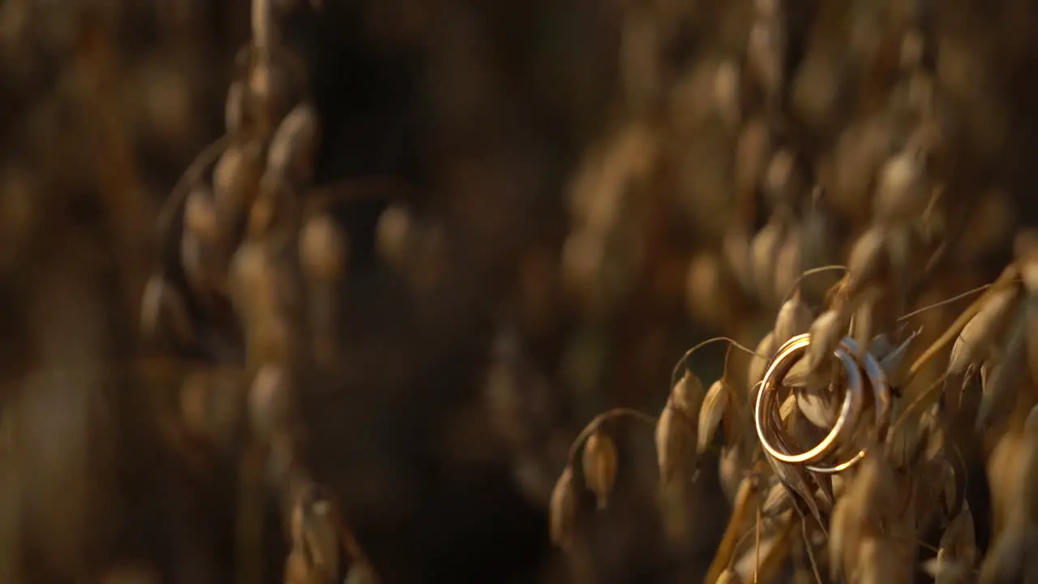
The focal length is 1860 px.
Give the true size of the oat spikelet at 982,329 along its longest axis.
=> around 0.018 m
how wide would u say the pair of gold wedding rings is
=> around 0.023 m
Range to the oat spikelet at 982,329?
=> around 0.310 m
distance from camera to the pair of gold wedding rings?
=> around 0.303 m
